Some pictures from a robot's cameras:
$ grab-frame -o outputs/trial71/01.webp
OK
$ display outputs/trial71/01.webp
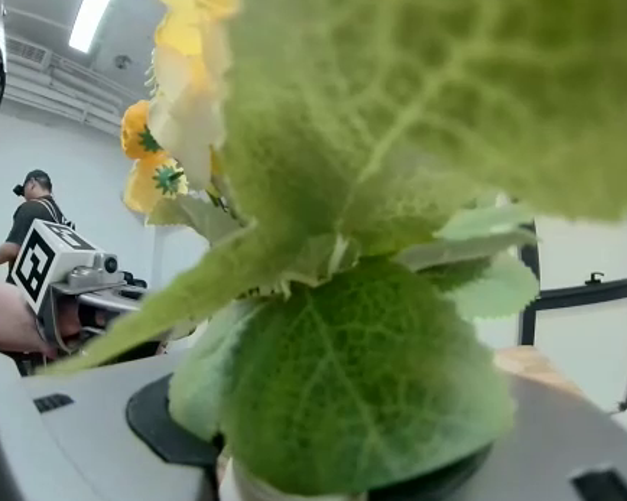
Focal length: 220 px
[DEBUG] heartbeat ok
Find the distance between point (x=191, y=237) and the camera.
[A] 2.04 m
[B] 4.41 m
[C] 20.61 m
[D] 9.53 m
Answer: [A] 2.04 m
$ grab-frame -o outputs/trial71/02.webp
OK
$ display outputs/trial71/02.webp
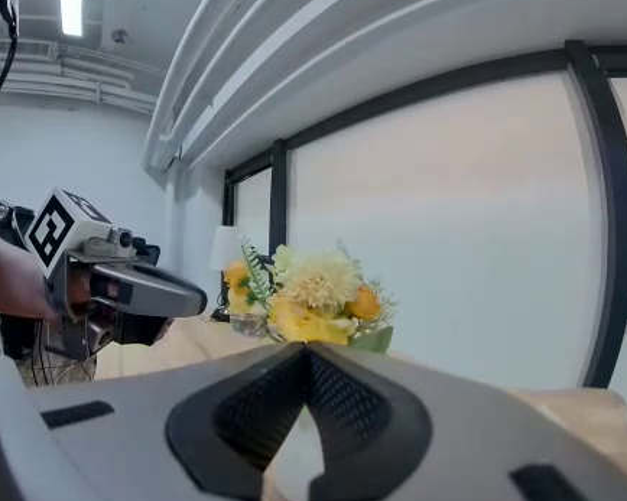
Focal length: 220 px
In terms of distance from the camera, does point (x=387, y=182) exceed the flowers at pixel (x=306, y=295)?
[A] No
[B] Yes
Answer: [B] Yes
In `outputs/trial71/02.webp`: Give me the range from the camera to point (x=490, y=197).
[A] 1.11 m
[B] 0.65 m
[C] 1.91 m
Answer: [B] 0.65 m
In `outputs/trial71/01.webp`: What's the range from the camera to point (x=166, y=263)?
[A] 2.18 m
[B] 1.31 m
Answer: [A] 2.18 m
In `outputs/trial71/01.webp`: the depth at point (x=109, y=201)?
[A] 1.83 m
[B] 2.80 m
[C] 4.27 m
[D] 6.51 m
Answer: [A] 1.83 m
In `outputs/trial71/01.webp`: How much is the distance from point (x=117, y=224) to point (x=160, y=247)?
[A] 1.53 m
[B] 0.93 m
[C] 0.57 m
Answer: [C] 0.57 m
